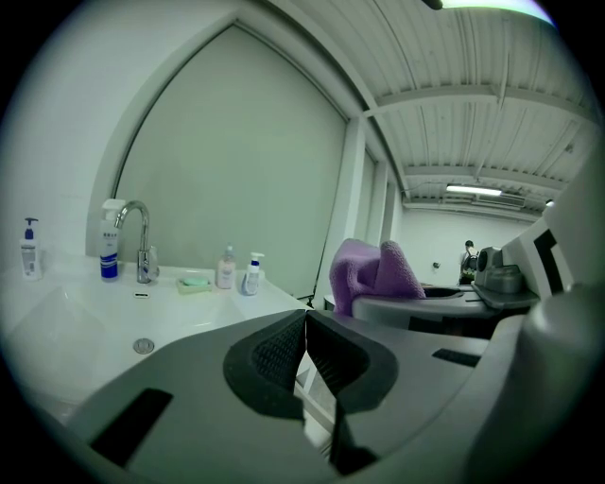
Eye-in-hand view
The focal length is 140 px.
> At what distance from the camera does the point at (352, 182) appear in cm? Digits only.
133.6
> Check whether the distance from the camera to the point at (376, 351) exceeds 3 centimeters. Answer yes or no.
yes
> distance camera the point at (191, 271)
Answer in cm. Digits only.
45.9
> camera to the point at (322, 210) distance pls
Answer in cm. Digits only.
131.8
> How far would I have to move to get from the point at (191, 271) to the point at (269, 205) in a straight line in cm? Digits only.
61.0
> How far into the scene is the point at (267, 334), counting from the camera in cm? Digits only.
6.2
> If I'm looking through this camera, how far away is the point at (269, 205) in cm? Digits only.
91.4
